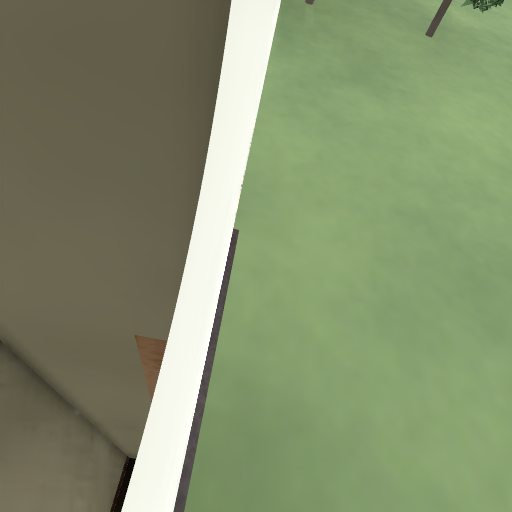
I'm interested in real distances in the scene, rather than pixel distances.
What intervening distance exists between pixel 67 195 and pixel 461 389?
702.0 centimetres

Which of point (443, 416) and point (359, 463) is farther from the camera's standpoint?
point (443, 416)

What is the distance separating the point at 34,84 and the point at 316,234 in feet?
23.661

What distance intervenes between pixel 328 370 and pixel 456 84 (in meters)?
14.122

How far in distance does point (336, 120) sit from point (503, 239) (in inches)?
221.05

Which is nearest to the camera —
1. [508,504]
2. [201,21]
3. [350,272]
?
[201,21]

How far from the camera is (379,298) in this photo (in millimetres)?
6548

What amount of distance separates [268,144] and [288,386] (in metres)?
6.171

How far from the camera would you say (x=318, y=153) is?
9020mm

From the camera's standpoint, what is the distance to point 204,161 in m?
0.206

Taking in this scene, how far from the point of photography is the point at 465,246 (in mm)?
7943

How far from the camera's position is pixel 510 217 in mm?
8988

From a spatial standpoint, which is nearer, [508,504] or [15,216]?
[15,216]

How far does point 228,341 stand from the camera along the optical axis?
5446mm

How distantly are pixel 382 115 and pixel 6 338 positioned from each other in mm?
12359

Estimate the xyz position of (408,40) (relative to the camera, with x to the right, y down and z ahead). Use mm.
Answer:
(7249, -10243, 15825)

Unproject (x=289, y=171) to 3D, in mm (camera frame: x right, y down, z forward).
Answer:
(838, -2114, 8329)

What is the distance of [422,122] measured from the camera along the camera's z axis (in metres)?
11.223

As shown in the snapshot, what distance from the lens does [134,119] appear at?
18.8 cm

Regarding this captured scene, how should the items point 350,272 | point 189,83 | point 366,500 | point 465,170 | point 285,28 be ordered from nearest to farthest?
1. point 189,83
2. point 366,500
3. point 350,272
4. point 465,170
5. point 285,28

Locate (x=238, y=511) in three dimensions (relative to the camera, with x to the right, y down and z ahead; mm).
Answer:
(-220, 3205, 4177)

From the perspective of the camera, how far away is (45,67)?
170mm
